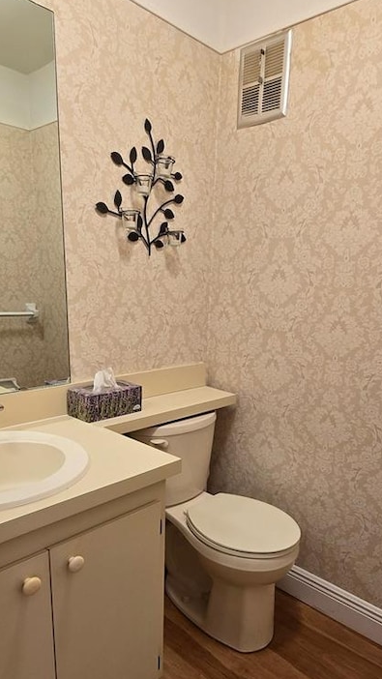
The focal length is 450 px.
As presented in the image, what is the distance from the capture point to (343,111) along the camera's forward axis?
156 cm

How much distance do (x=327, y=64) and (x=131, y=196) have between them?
770mm

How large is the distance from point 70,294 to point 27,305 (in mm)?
145

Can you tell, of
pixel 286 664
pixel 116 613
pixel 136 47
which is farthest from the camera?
pixel 136 47

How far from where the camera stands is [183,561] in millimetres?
1728

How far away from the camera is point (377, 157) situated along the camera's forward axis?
1.48 meters

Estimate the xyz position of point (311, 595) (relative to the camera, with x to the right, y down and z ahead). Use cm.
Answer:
(48, 103, 166)

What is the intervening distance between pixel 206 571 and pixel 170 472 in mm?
684

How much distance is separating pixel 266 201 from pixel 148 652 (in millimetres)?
1564

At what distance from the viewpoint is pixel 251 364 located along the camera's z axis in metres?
1.84

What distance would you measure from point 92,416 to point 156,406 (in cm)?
29

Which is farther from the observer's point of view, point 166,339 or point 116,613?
point 166,339

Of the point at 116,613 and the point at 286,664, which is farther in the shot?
the point at 286,664

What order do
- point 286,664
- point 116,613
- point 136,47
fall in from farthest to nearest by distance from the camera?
point 136,47 → point 286,664 → point 116,613

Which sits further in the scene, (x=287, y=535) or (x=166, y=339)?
(x=166, y=339)

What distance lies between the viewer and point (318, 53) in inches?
63.6

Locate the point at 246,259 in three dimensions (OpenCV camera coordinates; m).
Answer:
(0.22, -0.30, 1.85)

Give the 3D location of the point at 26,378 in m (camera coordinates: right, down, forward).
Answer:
(-0.52, 0.13, 1.41)

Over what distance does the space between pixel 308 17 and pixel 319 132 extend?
37 centimetres

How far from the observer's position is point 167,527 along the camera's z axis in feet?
5.62

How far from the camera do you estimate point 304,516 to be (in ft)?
5.54

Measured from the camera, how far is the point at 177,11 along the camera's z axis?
5.75 feet

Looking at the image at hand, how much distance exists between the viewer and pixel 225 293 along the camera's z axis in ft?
6.32
